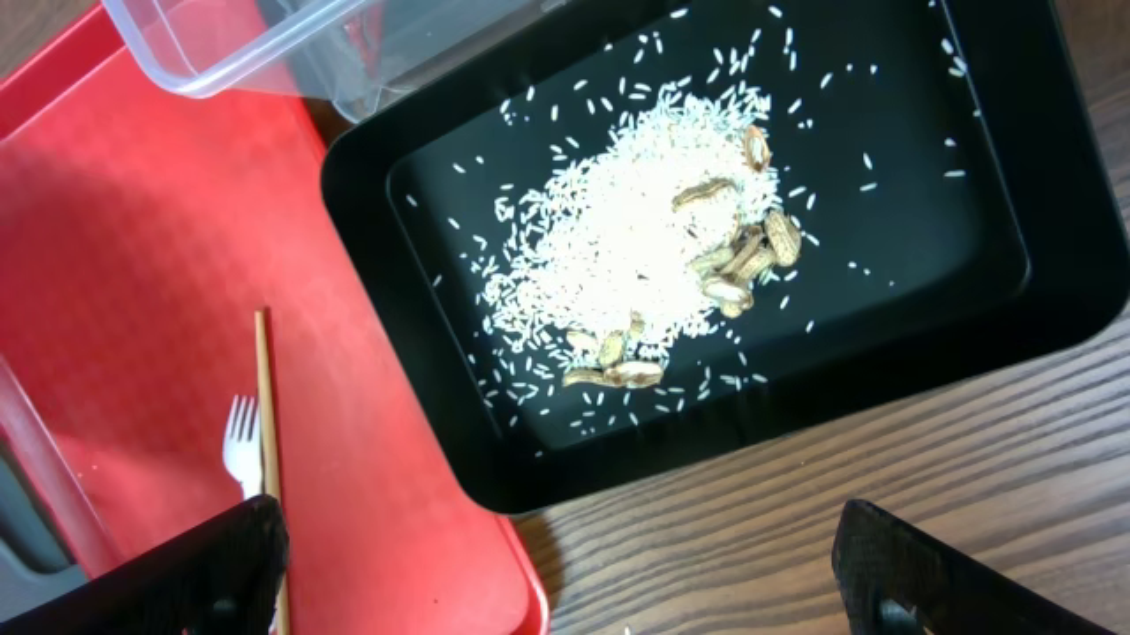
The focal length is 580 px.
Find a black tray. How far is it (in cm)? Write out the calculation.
Position in the image: (986, 281)
Endpoints: (378, 311), (1078, 94)
Size in pixels = √((1078 − 378)² + (311 − 94)²) = 733 px
Physical size ≈ 27.2 cm
Distance from the camera = focal length × physical size / size in pixels = 580 × 27.2 / 733 = 21.5 cm
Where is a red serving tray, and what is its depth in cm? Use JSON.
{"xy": [166, 230], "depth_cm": 31.8}
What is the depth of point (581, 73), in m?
0.252
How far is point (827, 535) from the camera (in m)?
0.275
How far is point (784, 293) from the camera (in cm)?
25.3
